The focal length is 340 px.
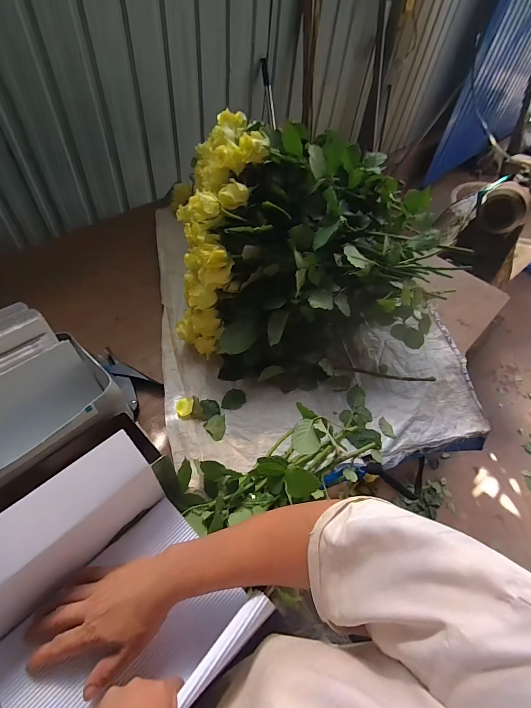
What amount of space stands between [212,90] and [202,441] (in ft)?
3.80

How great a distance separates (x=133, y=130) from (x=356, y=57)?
1.19 meters

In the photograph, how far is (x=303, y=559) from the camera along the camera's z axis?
11.69 inches

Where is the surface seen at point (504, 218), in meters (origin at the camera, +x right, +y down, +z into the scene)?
(0.924, -0.525, 1.314)

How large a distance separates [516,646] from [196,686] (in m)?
0.24

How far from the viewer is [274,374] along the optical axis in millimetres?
625

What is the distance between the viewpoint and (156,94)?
102.3cm

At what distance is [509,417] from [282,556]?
70.27 inches

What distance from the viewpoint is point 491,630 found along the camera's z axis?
0.554ft

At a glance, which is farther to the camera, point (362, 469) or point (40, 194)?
point (40, 194)

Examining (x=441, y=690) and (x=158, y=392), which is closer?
(x=441, y=690)

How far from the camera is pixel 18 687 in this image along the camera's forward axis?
31.7cm

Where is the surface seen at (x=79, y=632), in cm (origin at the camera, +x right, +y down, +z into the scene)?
(-17.3, 25.9, 31.6)

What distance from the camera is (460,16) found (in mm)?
1957

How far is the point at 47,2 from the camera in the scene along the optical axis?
73.3 cm

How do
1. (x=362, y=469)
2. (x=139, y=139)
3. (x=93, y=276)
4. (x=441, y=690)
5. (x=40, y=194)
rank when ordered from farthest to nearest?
(x=139, y=139)
(x=40, y=194)
(x=93, y=276)
(x=362, y=469)
(x=441, y=690)

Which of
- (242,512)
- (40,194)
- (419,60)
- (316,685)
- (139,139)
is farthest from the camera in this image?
(419,60)

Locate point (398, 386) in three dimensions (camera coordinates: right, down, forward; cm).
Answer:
(25.9, 6.4, 65.8)

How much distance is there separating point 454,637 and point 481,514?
1453 mm

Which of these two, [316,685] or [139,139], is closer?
[316,685]

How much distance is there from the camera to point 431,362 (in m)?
0.70

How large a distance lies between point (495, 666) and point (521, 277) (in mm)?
2580

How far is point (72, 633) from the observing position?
316 mm
